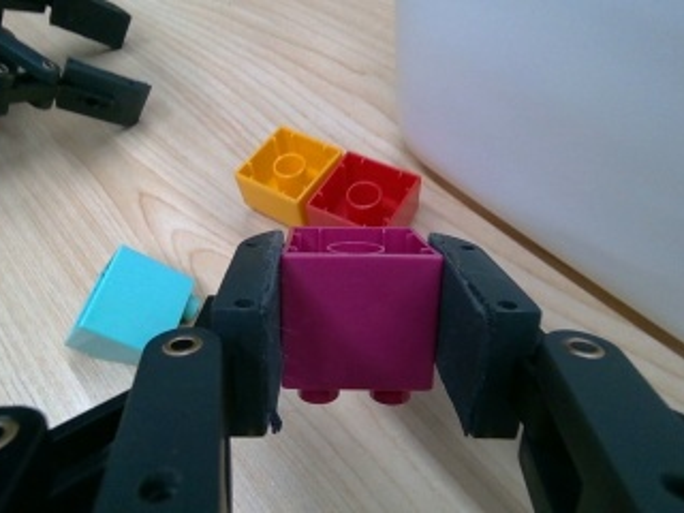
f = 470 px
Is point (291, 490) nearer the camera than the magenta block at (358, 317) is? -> no
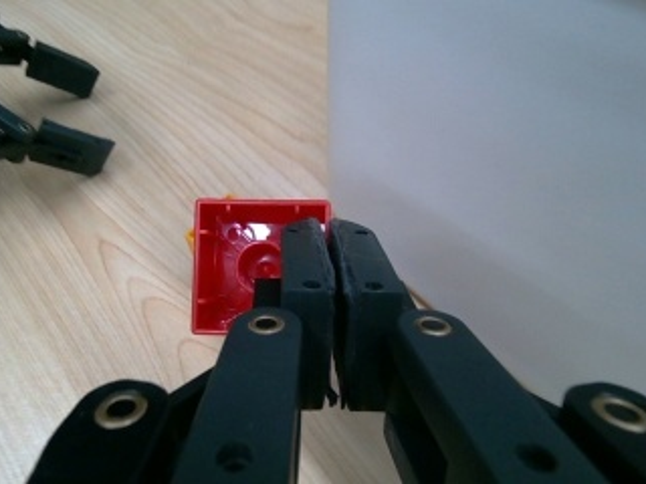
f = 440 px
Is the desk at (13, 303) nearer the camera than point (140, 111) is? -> yes
